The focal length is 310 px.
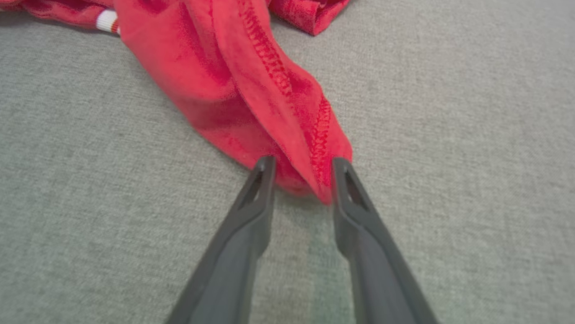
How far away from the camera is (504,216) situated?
0.120 meters

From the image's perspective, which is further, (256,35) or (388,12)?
(388,12)

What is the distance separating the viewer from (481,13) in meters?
0.214

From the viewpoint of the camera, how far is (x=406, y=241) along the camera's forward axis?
0.112 metres

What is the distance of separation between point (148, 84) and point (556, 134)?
206 millimetres

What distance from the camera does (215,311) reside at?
0.060 metres

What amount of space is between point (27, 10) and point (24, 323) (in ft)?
0.510

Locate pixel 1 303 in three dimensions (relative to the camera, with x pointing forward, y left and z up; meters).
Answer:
(0.098, 0.091, -0.045)

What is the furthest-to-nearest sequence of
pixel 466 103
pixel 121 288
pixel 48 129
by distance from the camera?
pixel 466 103
pixel 48 129
pixel 121 288

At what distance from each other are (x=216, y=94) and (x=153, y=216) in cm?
5.0

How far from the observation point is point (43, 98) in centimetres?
13.6

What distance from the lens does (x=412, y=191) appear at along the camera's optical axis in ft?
0.403

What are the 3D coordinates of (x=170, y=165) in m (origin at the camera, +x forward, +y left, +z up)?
(0.123, 0.046, -0.001)

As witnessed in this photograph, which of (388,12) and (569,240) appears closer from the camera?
(569,240)

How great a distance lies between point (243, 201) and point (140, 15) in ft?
0.335

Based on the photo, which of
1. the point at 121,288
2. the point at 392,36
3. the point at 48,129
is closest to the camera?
the point at 121,288

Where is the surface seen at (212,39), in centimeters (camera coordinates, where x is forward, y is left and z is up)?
(11.1, 2.8, 4.5)

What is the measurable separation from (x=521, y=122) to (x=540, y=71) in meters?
0.059

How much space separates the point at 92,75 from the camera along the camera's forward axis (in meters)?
0.144

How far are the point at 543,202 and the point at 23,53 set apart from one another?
0.833ft

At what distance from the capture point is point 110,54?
5.99 inches

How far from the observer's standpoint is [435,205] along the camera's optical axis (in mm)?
120
